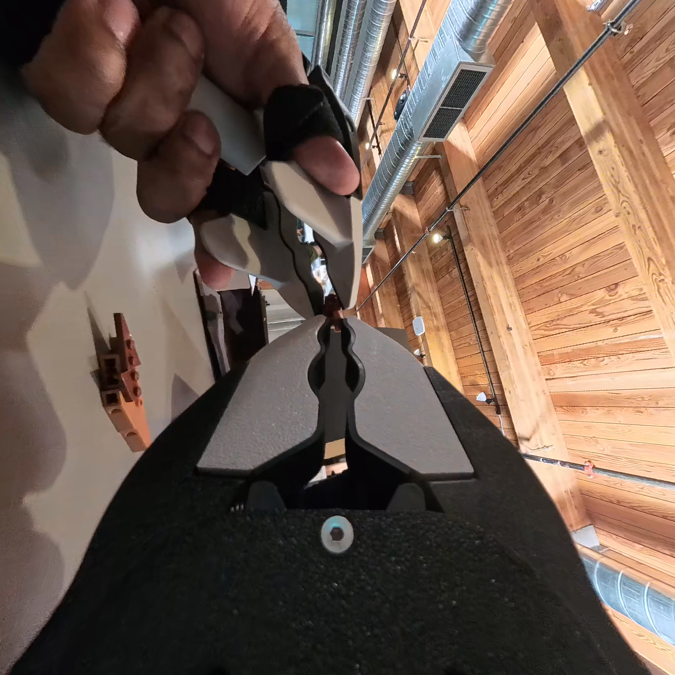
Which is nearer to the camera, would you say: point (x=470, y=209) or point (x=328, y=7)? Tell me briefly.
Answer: Point (x=470, y=209).
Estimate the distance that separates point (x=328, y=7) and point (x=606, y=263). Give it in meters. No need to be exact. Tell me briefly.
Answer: Roughly 6.2 m.
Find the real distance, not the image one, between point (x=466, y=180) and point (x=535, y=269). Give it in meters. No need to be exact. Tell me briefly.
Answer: I get 1.2 m.
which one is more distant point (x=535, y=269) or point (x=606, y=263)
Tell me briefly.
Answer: Point (x=535, y=269) is the more distant one.
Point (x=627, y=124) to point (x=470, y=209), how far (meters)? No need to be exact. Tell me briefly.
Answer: Around 1.3 m, point to point.
